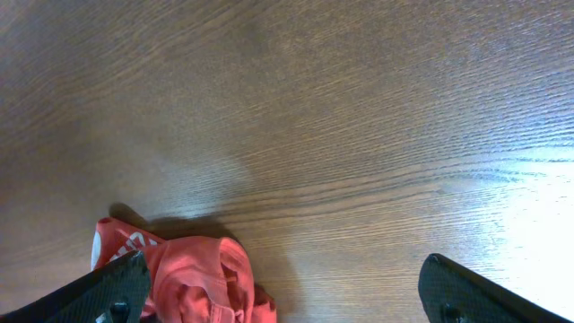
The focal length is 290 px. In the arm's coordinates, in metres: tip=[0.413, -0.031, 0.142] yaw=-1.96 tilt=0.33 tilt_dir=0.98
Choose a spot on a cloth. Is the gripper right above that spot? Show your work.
Cloth: at (204, 291)
Going straight down, the gripper lands at: (347, 140)
Gap right in the picture: about -0.116 m
Gap up in the picture: about -0.149 m
Picture right, in the arm's axes = (cos(yaw), sin(yaw)) = (cos(-1.96), sin(-1.96)) = (-0.379, -0.925)
Picture up, in the arm's axes = (-sin(yaw), cos(yaw)) = (0.925, -0.379)
Move = gap right * picture right + gap up * picture up = -0.116 * (-0.379, -0.925) + (-0.149) * (0.925, -0.379) = (-0.094, 0.164) m
Target = tip + move = (0.413, -0.031) + (-0.094, 0.164) = (0.319, 0.133) m
Distance to move = sqrt((-0.094)^2 + 0.164^2) = 0.189 m
Lined up (within 0.02 m)? 0.189 >= 0.02, so no
